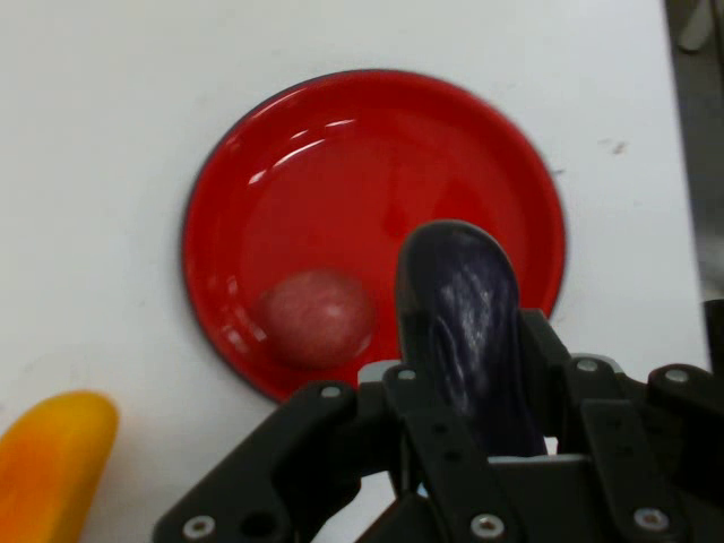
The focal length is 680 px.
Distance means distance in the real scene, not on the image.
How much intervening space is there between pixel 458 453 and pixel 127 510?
1.135 feet

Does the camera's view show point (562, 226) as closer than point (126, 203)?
Yes

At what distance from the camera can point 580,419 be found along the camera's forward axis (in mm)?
123

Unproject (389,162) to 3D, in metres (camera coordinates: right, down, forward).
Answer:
(0.019, -0.075, 0.474)

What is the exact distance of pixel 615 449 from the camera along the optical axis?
0.365 ft

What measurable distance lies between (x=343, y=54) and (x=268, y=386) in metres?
0.26

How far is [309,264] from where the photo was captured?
0.45 meters

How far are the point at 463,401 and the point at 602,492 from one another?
0.227 feet

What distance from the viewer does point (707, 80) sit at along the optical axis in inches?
46.17

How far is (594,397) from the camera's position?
0.440ft

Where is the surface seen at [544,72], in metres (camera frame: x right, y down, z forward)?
(0.134, -0.146, 0.509)

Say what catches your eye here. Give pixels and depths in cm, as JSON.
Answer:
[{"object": "reddish ball", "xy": [317, 318], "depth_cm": 38.5}]

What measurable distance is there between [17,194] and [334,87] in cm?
23.3

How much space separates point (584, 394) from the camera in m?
0.14

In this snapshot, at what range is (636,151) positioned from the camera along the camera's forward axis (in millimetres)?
486

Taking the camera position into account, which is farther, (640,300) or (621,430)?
(640,300)

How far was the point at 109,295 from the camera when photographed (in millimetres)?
453

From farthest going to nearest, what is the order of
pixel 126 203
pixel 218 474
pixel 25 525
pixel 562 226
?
pixel 126 203, pixel 562 226, pixel 25 525, pixel 218 474
